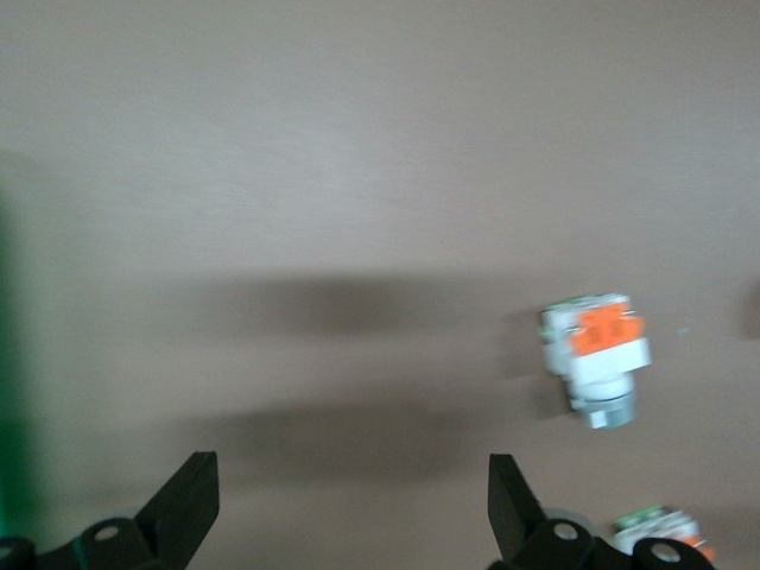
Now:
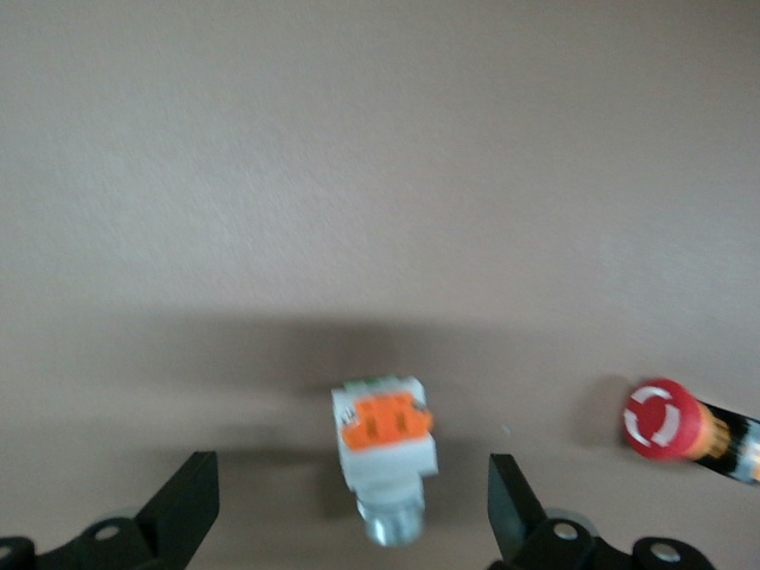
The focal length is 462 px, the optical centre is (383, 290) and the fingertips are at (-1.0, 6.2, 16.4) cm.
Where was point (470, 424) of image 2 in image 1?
[656, 328]
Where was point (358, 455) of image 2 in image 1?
[584, 358]
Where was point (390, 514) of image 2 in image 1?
[609, 406]
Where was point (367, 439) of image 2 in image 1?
[592, 344]
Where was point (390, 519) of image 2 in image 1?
[609, 409]
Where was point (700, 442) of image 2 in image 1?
out of view
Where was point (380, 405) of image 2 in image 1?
[599, 316]
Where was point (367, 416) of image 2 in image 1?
[590, 325]
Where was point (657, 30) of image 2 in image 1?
out of view
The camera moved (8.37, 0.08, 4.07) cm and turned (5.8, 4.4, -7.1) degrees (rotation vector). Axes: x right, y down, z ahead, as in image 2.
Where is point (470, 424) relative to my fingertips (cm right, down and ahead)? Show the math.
In image 1: (656, 328)
Lens distortion: small
Without the rotation = (656, 328) rotated by (-5.8, -4.4, 7.1) degrees = (605, 404)
Parallax in x = 605 - 470 = 135 px
Pixels from centre = 605 - 383 = 222 px
Depth = (focal length * move right - pixels from centre * move ahead) / parallax = (462 * 8.37 - 222 * 4.07) / 135 = (3866.94 - 903.54) / 135 = 2963.4 / 135 = 22.0 cm
Right of the camera = (x - centre x) * depth / focal length = (470 - 383) * 22.0 / 462 = 4.1 cm
Down from the camera = (y - centre y) * depth / focal length = (424 - 290) * 22.0 / 462 = 6.4 cm
Offset = (right, down, depth) - fingertips = (4.1, 6.4, 22.0) - (-1.0, 6.2, 16.4) = (5.1, 0.2, 5.6) cm
Would the fingertips close on that exact spot? no
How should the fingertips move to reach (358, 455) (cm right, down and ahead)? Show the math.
In image 1: (584, 358)
Lens distortion: small
Without the rotation = (584, 358) rotated by (-5.8, -4.4, 7.1) degrees = (535, 426)
Parallax in x = 535 - 358 = 177 px
Pixels from centre = 535 - 383 = 152 px
Depth = (focal length * move right - pixels from centre * move ahead) / parallax = (462 * 8.37 - 152 * 4.07) / 177 = (3866.94 - 618.64) / 177 = 3248.3 / 177 = 18.4 cm
Right of the camera = (x - centre x) * depth / focal length = (358 - 383) * 18.4 / 462 = -1.0 cm
Down from the camera = (y - centre y) * depth / focal length = (455 - 290) * 18.4 / 462 = 6.6 cm
Offset = (right, down, depth) - fingertips = (-1.0, 6.6, 18.4) - (-1.0, 6.2, 16.4) = (0.0, 0.4, 2.0) cm
Would the fingertips close on that exact spot? no
